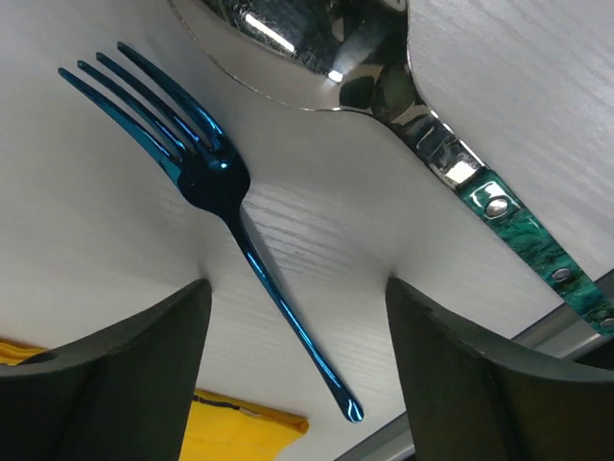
**In top-left-origin pixel coordinates, is the y of the dark blue fork at pixel [205, 167] minus the y of the shiny spoon at pixel [329, 55] negative or positive?
(A) positive
(B) negative**
A

**Suppose the shiny spoon at pixel [329, 55] is moved to where the dark blue fork at pixel [205, 167] now sits. Which way does it go in the image, right or left?
(A) left
(B) right**
A

**Should the operator aim the camera further left or right to frame the dark blue fork at pixel [205, 167] in the middle?
(A) right
(B) left**
B

